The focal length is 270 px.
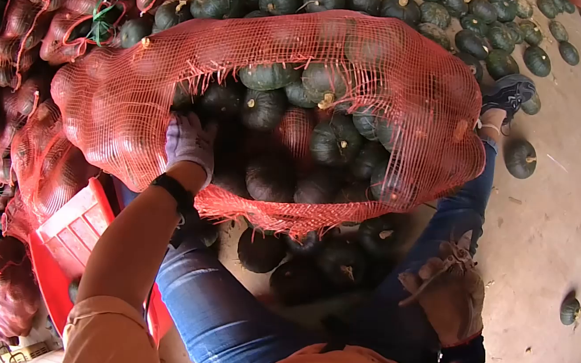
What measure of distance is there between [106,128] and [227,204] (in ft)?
0.81

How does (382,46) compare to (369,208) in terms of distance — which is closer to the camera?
(382,46)

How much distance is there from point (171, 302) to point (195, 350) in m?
0.10

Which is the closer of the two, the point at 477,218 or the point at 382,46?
the point at 382,46

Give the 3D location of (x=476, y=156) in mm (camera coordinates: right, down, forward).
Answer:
(288, -44, 350)

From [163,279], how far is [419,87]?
1.716 ft

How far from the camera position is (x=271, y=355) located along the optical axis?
0.37 m

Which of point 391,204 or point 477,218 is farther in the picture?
point 477,218

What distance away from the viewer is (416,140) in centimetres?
34.4

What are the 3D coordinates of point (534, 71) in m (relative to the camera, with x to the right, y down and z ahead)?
(0.780, -0.389, 0.561)

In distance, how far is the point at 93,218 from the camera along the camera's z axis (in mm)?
533

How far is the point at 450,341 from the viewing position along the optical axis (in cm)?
30.9

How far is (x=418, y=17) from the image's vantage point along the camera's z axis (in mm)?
598

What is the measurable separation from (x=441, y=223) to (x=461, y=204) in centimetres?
6.4

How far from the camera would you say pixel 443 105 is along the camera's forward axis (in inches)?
13.38

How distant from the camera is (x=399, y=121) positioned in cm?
34.3

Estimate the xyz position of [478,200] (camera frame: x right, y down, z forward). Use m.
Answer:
(0.381, 0.033, 0.457)

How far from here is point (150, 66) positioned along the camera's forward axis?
1.180 feet

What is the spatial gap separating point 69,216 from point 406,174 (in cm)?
75.3

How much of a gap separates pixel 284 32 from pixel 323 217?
0.30m

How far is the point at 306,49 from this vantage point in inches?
13.96
